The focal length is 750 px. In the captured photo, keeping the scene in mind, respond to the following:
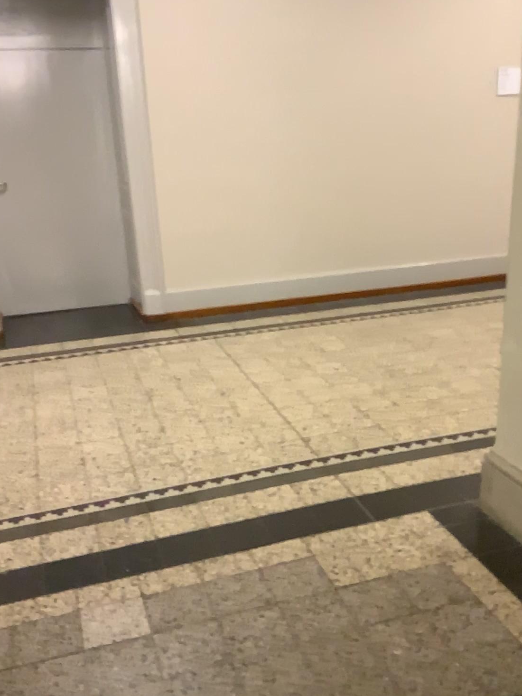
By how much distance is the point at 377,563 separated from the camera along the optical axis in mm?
2541

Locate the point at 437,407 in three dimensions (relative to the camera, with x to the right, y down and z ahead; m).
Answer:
(0.91, 0.31, 3.83)

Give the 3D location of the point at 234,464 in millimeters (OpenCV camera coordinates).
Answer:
(-116, 515, 3310)

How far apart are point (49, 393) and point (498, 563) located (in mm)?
2755

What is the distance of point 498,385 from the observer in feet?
8.99

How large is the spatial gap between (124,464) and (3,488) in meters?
0.52

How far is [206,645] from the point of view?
219 cm

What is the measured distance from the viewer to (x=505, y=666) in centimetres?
204

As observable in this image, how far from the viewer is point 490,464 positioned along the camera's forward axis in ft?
9.14

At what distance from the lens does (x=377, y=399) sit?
156 inches

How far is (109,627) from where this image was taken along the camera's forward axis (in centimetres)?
228

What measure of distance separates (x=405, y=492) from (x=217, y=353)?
212 cm

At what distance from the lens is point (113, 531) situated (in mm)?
2824

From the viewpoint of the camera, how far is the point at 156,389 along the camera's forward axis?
428cm

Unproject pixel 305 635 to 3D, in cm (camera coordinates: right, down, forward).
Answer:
(13, 86, 221)

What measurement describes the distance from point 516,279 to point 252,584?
1361 millimetres

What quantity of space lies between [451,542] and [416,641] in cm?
56
